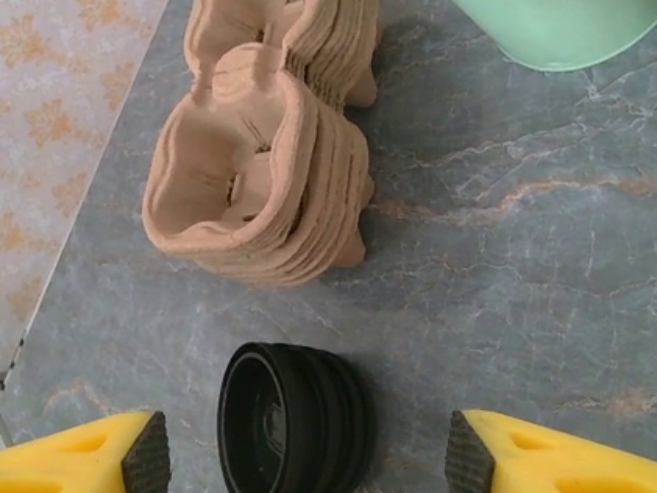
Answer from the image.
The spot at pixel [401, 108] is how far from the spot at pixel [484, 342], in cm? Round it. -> ~16 centimeters
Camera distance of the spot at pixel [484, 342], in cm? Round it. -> ~32 centimeters
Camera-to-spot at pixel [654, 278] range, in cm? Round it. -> ~28 centimeters
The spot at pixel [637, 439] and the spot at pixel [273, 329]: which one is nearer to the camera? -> The spot at pixel [637, 439]
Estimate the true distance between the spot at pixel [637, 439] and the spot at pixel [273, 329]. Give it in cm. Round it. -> ~23 centimeters
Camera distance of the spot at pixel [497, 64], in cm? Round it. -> ~35 centimeters
